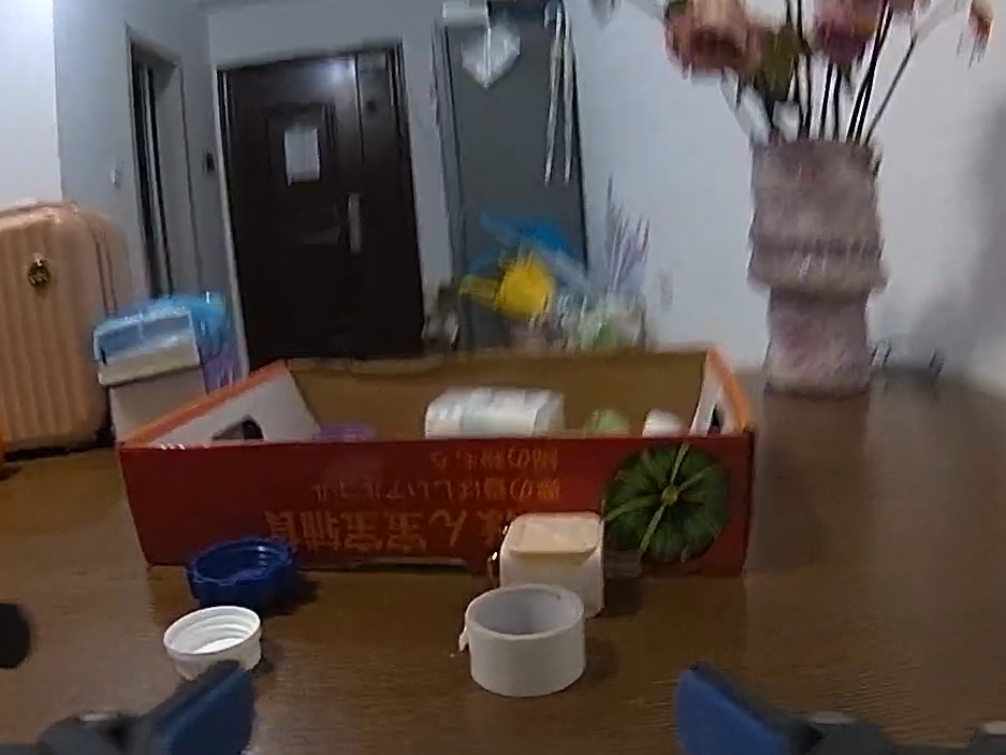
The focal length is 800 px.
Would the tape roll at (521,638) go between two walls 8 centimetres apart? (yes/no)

Yes.

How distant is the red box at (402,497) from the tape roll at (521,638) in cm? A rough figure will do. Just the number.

12

